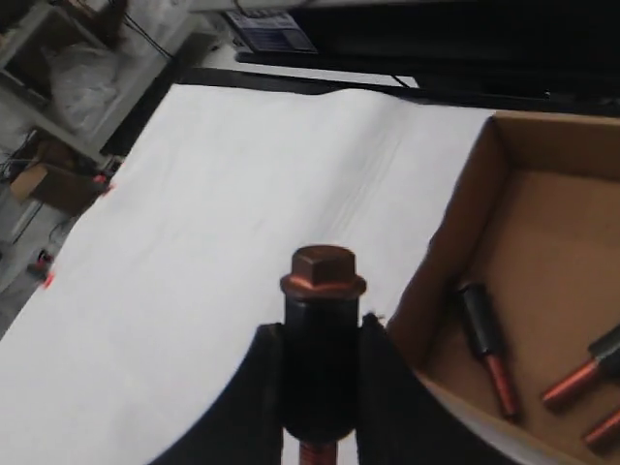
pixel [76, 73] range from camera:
247 centimetres
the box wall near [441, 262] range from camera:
27 centimetres
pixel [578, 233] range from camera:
27 centimetres
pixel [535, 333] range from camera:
26 centimetres
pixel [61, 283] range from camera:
57 centimetres
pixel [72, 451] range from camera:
42 centimetres
